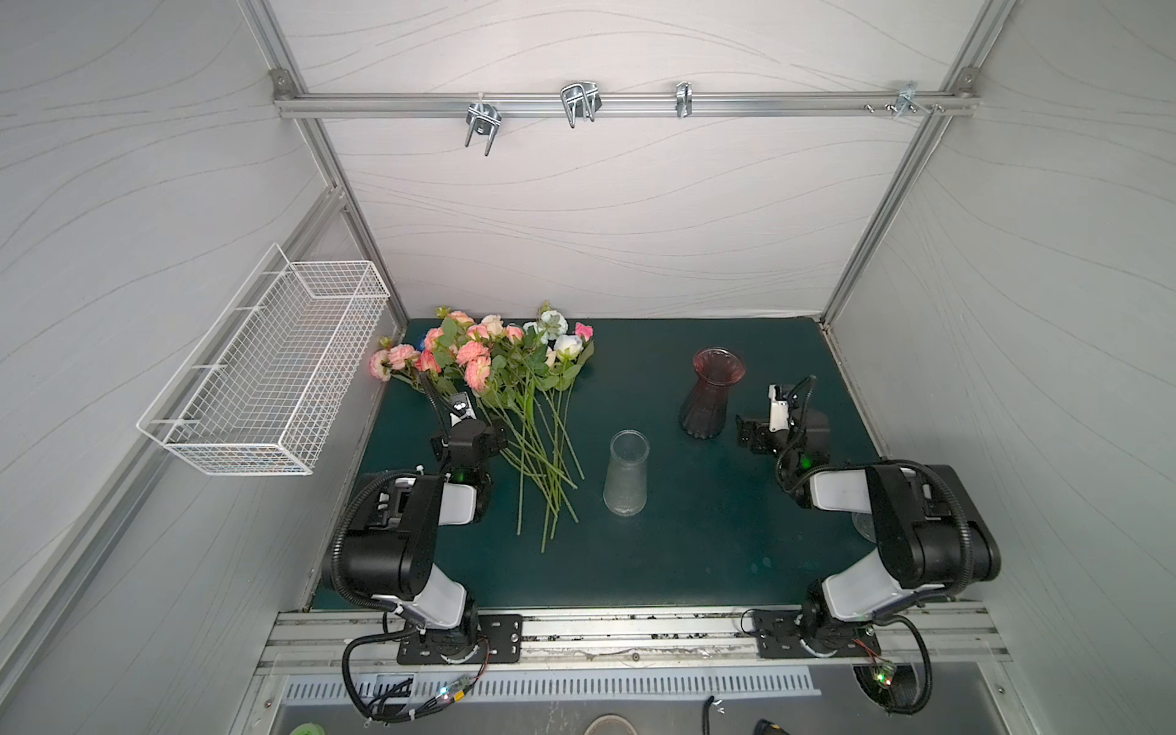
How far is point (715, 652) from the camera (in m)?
0.741
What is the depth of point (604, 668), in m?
0.727
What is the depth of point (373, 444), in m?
1.010
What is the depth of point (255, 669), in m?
0.723
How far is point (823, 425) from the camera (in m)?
0.743
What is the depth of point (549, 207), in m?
1.006
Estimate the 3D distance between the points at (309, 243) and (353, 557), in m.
0.635
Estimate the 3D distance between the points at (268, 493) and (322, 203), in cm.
56.3
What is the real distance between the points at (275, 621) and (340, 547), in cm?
51.7
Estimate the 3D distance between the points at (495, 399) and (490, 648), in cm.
47.2
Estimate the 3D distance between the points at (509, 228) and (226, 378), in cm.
63.4
